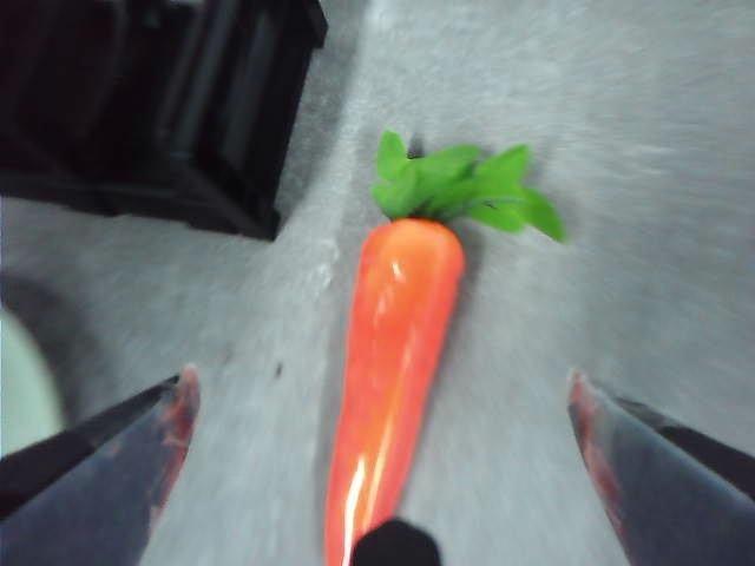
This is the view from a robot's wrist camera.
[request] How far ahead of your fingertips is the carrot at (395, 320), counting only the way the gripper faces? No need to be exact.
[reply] approx. 6 cm
